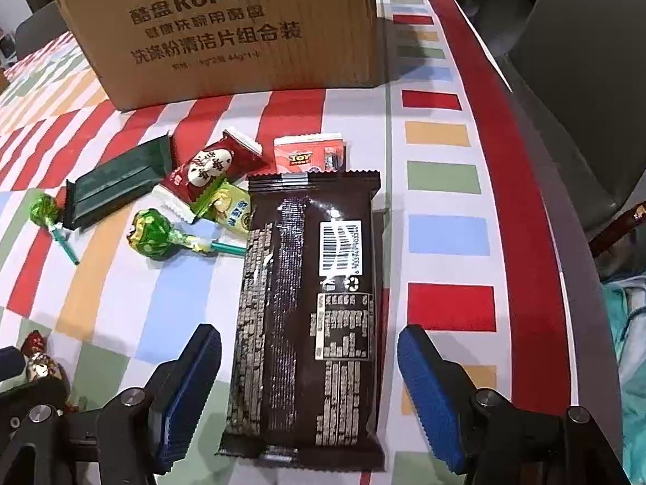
1. For a two-finger grasp, how wide is the dark brown snack bar packet at pixel x=302, y=404? Give it in mm. Tell me briefly.
51 mm, roughly.
